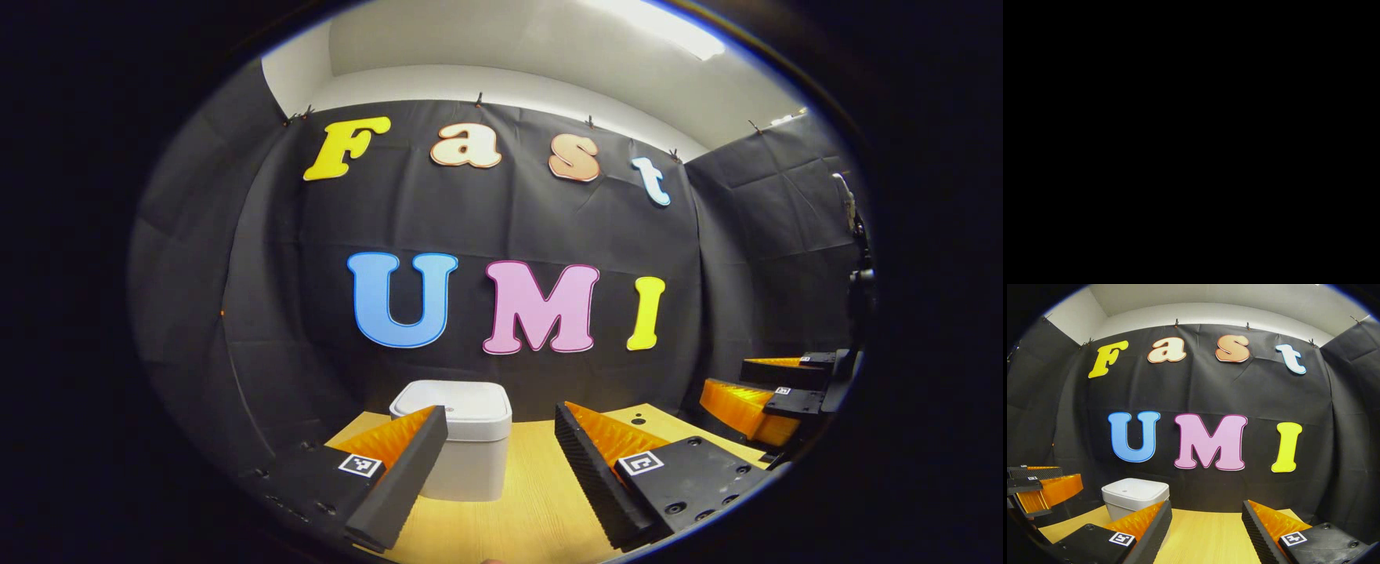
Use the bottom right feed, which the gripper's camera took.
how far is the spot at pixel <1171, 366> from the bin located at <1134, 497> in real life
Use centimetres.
74.4 centimetres.
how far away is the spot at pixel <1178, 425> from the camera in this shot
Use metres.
0.752 metres.
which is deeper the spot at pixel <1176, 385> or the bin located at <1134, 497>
The spot at pixel <1176, 385>.
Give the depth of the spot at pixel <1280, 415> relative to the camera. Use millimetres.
702 millimetres.
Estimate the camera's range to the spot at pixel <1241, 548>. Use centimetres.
36.0 centimetres.
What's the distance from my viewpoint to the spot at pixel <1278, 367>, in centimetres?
72.9 centimetres.
